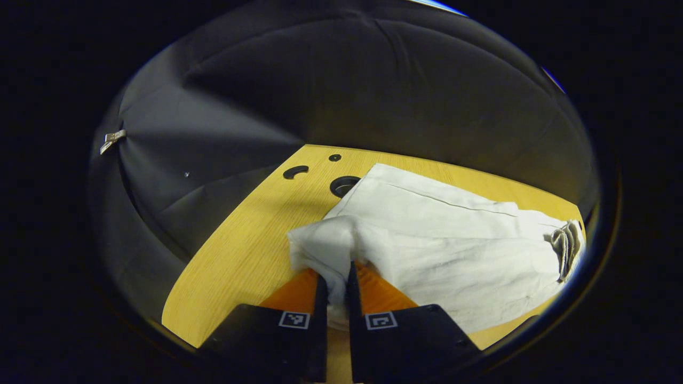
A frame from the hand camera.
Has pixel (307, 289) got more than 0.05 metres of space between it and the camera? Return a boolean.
true
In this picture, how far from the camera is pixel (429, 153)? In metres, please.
Close to 0.278 metres.
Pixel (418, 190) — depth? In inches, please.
About 8.9 inches.
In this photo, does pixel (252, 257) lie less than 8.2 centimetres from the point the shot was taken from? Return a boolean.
false
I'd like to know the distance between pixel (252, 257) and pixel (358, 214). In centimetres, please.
Estimated: 13.1 centimetres.
